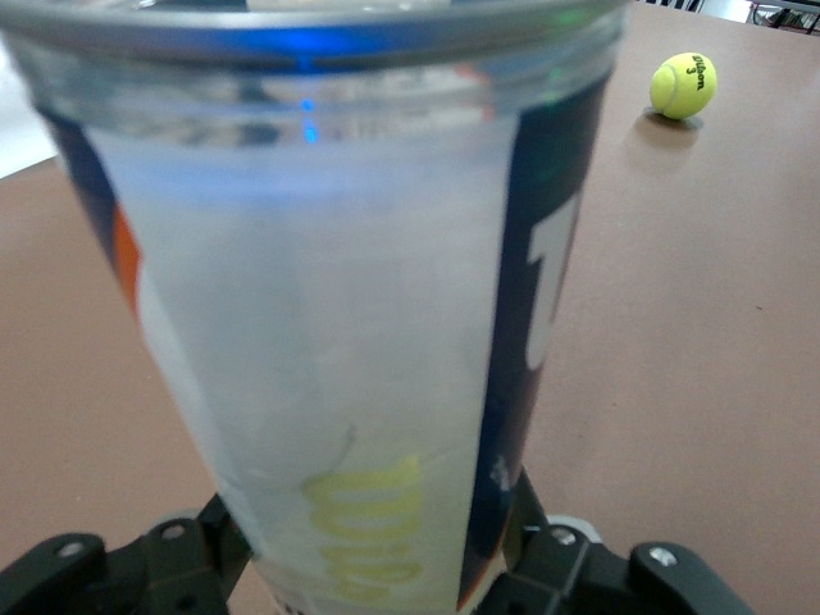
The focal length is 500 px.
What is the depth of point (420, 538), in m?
0.113
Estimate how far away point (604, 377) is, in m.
0.296
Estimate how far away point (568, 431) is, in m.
0.268
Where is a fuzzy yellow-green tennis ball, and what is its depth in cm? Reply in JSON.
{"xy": [684, 82], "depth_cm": 54.3}
